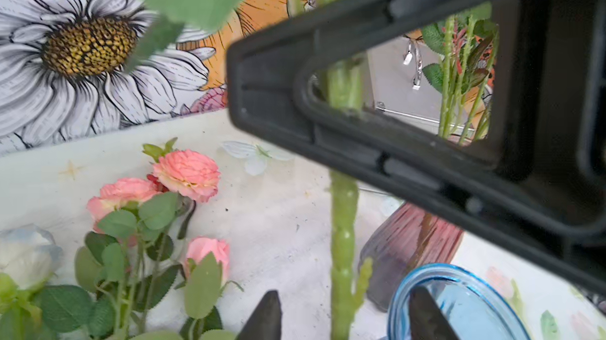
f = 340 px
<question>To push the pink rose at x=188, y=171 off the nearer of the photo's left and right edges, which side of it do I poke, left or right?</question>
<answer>right</answer>
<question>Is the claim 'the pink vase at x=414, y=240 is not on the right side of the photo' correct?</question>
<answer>no</answer>
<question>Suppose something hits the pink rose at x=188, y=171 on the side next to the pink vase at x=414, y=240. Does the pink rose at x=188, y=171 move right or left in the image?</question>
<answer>left</answer>
